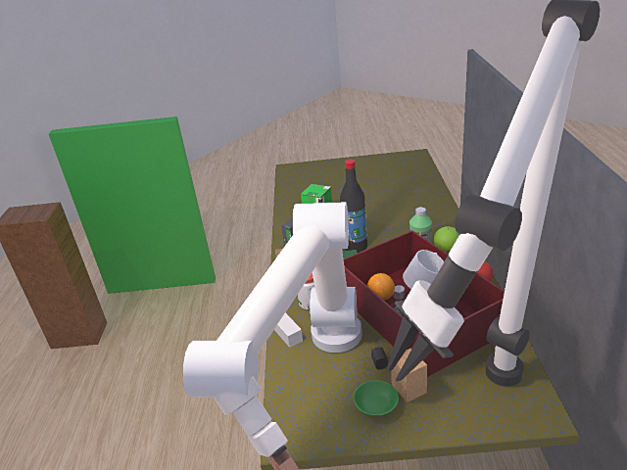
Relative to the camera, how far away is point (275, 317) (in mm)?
1038

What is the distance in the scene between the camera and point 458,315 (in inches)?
32.35

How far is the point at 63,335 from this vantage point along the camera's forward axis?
2433 mm

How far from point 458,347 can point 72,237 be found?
1707 millimetres

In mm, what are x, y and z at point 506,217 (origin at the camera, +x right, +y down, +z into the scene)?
(258, -23, 740)

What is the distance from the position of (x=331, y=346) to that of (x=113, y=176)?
1.517m

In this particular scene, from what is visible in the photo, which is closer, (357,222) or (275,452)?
(275,452)

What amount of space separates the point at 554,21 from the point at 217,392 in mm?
844

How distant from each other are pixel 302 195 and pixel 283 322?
433 millimetres

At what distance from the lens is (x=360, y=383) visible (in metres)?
1.302

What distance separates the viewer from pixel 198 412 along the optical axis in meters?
2.087

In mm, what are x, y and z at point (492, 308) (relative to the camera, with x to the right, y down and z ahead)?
(423, 175, 1313)

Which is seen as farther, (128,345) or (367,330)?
(128,345)

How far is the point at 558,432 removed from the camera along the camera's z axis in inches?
44.82

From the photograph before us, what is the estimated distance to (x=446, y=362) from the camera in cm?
131.2

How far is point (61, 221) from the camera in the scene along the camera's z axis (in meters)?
2.239

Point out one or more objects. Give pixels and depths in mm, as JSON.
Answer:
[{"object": "bottle", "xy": [355, 209], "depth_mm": 1679}, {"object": "bowl", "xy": [375, 398], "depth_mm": 1256}, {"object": "box", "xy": [412, 381], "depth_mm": 1214}, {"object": "mug", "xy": [419, 270], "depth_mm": 1388}]

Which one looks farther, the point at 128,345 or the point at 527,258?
the point at 128,345
